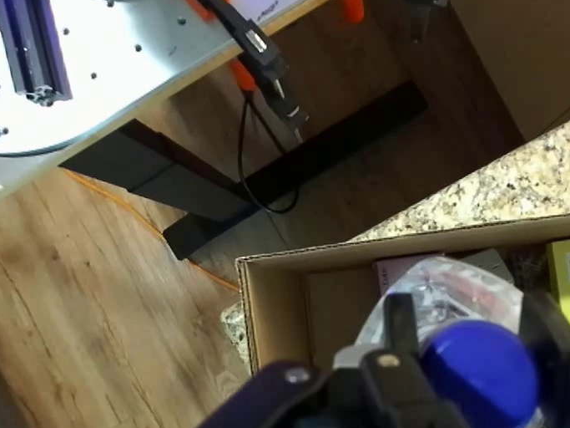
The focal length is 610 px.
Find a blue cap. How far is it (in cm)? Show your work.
Pixel: (477, 363)
Edges: (445, 327), (526, 423)
Span in pixels = √((526 - 445)² + (423 - 327)²) = 126 px
Physical span ≈ 2.9 cm
Depth = focal length · physical span / span in pixels = 610 · 2.9 / 126 = 14.0 cm
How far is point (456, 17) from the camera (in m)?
1.460
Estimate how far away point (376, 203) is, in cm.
147.0
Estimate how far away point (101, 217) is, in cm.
149.2
